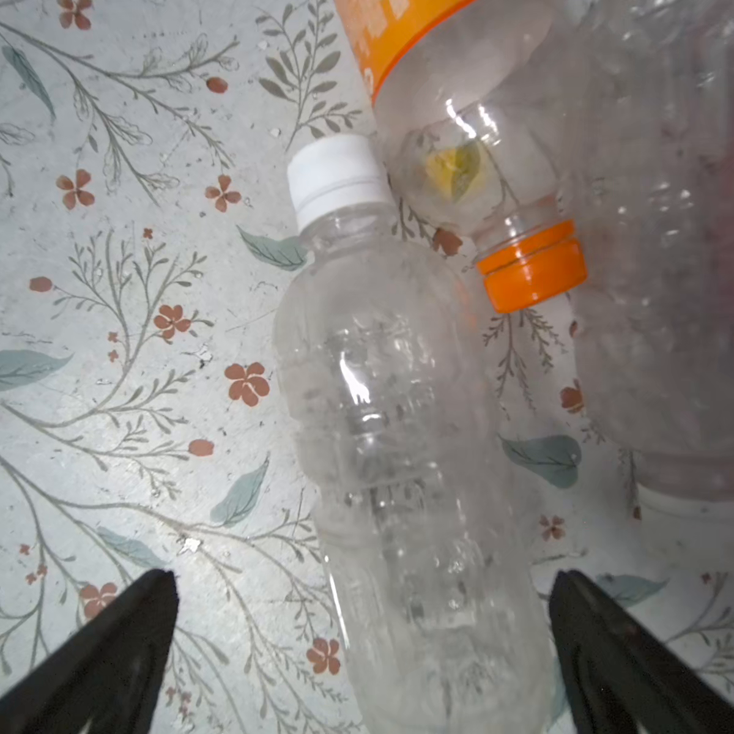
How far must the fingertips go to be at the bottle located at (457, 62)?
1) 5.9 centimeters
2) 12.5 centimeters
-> 2
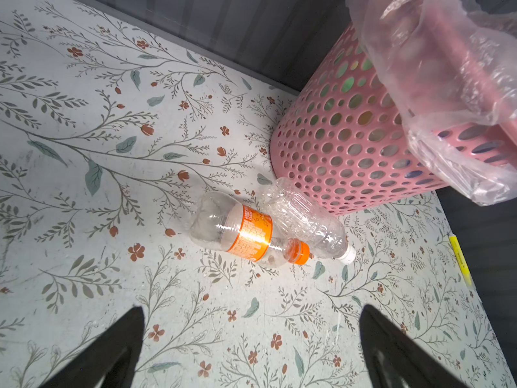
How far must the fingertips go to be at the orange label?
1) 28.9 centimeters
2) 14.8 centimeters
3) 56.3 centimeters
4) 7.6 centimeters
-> 2
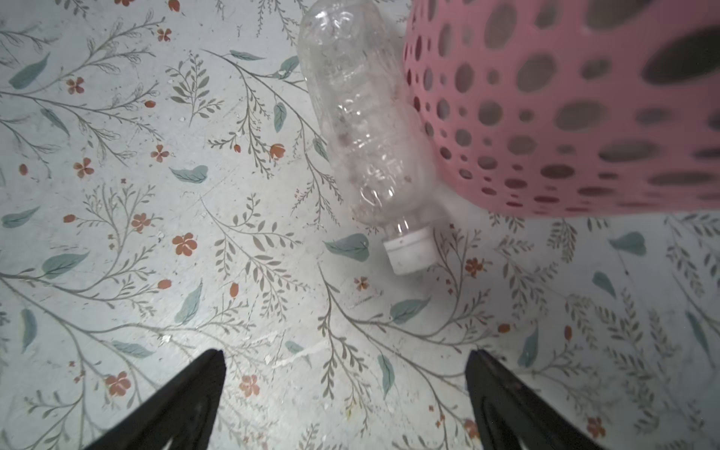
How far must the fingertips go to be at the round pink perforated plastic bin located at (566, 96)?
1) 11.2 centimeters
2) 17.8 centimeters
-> 1
